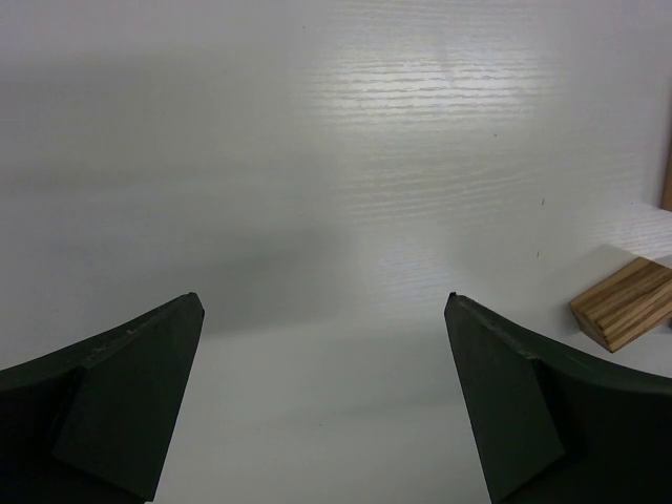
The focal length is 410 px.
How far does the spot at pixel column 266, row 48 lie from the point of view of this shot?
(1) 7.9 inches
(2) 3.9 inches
1
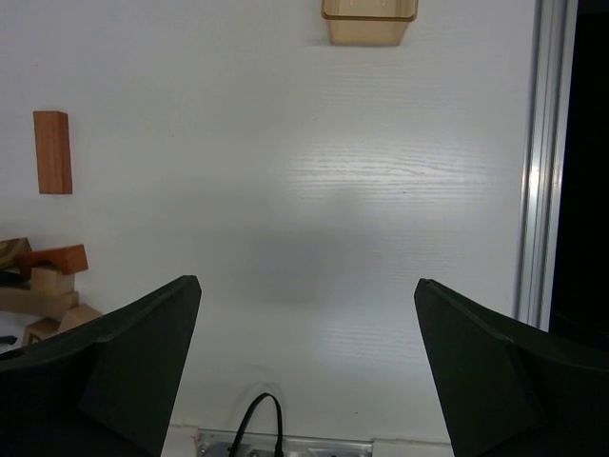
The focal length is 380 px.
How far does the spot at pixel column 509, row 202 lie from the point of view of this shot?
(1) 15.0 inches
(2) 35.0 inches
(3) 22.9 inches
1
